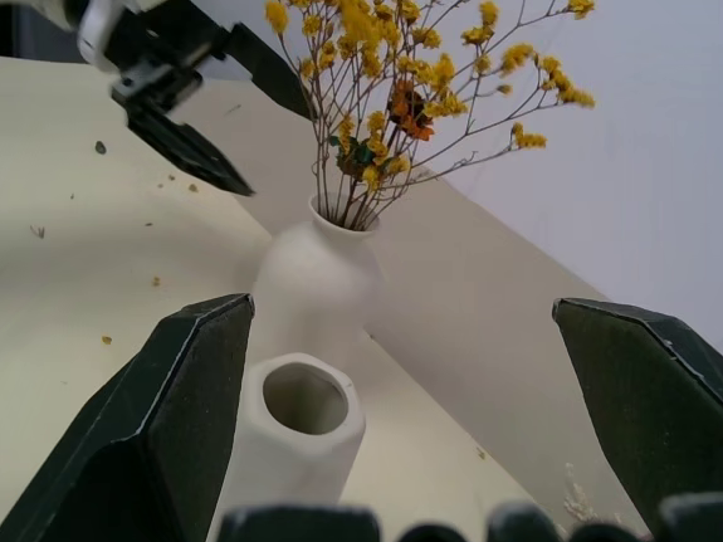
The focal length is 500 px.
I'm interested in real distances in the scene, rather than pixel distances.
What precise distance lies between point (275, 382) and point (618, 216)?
597mm

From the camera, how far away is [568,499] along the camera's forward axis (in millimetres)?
375

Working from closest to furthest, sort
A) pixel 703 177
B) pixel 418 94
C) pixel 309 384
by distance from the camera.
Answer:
1. pixel 309 384
2. pixel 418 94
3. pixel 703 177

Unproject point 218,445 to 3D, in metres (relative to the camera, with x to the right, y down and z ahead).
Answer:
(-0.023, 0.028, 0.082)

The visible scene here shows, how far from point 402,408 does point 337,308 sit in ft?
0.43

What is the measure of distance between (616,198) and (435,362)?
36.9 centimetres

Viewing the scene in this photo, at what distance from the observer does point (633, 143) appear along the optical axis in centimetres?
61.1

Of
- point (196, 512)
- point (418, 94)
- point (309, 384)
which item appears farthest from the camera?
point (418, 94)

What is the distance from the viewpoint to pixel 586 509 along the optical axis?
373mm

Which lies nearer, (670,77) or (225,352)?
(225,352)

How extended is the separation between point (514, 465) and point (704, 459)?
35.4 centimetres

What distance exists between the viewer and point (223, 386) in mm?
85

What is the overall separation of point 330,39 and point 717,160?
536mm

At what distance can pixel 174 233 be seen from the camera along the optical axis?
0.45 meters

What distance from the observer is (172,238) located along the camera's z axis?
441mm

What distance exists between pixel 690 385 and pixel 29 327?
1.182 feet

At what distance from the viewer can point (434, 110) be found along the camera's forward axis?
0.793 ft

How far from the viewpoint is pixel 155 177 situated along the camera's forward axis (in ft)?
1.67

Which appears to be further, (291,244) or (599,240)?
(599,240)

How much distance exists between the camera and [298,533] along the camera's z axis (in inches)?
1.81

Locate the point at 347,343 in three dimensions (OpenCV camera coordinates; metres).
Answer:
(-0.009, 0.048, 0.329)

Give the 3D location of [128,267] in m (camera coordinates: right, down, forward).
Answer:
(-0.182, -0.003, 0.393)

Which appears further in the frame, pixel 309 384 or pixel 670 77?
pixel 670 77
